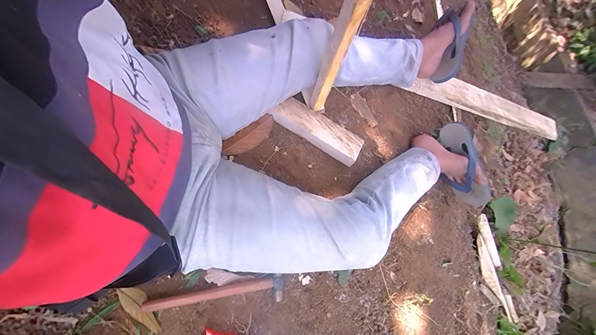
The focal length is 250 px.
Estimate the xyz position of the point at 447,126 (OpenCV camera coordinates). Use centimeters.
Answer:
(44.7, -12.4, 75.5)

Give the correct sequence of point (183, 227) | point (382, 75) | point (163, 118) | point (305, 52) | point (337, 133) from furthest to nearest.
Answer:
1. point (382, 75)
2. point (337, 133)
3. point (305, 52)
4. point (183, 227)
5. point (163, 118)

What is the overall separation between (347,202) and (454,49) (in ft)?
1.851

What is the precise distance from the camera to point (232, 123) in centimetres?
47.2

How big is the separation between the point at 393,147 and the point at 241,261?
52.3cm

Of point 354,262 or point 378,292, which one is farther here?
point 378,292

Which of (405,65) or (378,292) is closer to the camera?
(378,292)

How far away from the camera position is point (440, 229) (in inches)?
30.01

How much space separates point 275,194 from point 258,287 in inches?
7.81

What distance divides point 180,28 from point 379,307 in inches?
32.43

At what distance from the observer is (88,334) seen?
16.67 inches

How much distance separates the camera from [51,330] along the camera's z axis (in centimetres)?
42.1

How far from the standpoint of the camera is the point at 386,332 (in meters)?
0.588

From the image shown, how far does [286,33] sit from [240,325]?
55.4cm

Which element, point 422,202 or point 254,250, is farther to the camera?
point 422,202

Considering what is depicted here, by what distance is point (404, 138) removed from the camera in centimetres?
74.1

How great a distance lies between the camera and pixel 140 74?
0.287m

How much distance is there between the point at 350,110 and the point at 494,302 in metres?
1.385

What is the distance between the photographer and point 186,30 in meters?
0.629

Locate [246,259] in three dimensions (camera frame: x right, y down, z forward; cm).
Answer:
(-7.9, 14.2, 38.9)

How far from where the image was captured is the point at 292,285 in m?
0.511

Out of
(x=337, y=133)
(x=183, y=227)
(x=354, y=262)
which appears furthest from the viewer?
(x=337, y=133)

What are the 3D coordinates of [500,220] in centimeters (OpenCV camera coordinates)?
(108.4, 28.5, 135.4)
